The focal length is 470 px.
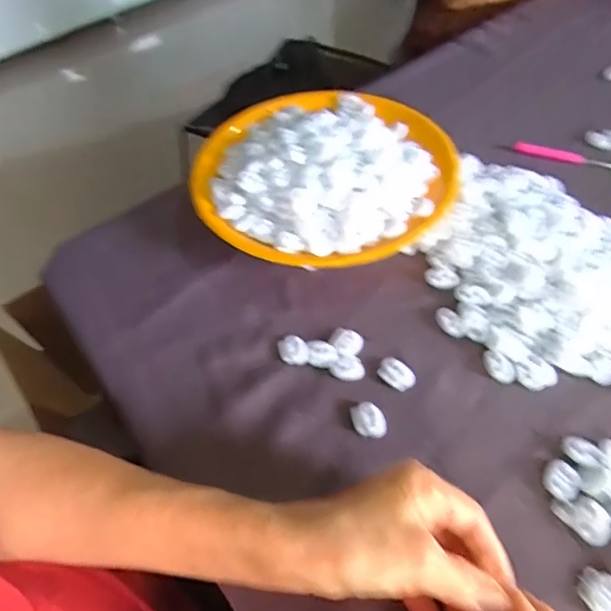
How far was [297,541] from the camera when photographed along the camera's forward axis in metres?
0.225

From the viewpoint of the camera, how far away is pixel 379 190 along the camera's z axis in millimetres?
413

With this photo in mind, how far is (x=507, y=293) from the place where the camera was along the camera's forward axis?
37.7 cm

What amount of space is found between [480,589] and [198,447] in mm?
190

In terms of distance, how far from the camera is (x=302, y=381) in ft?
1.163

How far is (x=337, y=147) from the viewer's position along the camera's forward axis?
16.87 inches

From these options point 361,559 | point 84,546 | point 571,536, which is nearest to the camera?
point 361,559

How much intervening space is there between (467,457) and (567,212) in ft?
0.832

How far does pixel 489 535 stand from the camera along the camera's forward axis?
0.838 ft

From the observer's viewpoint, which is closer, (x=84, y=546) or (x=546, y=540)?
(x=84, y=546)

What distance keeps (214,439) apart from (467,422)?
0.177 metres

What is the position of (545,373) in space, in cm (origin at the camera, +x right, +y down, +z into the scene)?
(17.4, 4.9, 34.2)

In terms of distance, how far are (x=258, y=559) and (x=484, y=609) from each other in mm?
116

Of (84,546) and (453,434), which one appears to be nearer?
(84,546)

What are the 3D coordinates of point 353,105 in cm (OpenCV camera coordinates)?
(5.1, -21.4, 50.6)

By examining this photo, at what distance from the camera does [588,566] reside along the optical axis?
27.1 cm

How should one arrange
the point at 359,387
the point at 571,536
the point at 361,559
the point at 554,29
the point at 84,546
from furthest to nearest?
the point at 554,29
the point at 359,387
the point at 571,536
the point at 84,546
the point at 361,559

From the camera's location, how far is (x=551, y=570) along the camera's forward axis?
277 mm

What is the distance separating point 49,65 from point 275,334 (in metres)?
2.103

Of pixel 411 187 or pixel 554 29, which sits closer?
pixel 411 187

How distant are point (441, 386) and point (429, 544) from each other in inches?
5.33

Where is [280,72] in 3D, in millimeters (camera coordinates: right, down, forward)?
(-49, -450, 912)

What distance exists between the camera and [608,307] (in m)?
0.364
